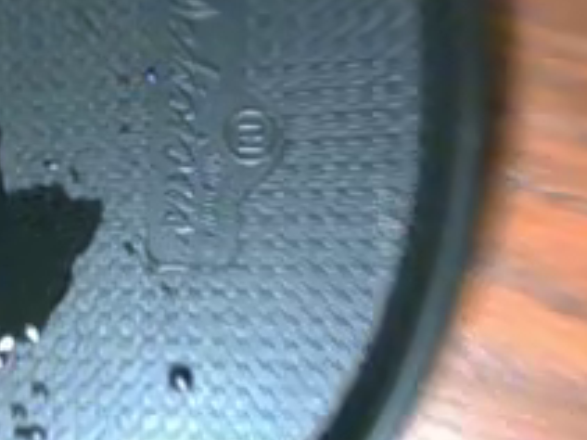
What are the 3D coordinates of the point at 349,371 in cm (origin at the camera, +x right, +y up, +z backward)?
(1.4, -3.9, -23.5)

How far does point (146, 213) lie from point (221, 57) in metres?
0.047

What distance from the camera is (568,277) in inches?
8.88

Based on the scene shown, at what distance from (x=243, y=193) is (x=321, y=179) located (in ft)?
0.070

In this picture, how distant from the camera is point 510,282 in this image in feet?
0.750

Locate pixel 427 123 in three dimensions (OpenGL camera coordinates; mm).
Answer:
(33, 24, -226)

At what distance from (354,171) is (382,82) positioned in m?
0.024

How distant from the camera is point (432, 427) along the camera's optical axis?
0.235 metres

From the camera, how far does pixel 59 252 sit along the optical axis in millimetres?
253

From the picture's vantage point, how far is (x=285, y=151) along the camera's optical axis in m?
0.237

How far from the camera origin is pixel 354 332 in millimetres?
234

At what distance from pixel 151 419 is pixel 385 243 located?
0.081 meters

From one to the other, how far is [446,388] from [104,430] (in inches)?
3.75

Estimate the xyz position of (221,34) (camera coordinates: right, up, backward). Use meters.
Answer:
(-0.019, 0.049, -0.240)

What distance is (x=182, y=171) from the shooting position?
24.4 cm

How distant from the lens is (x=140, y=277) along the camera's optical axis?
0.248m

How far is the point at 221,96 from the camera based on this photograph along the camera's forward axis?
241mm

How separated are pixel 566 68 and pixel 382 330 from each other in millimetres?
80
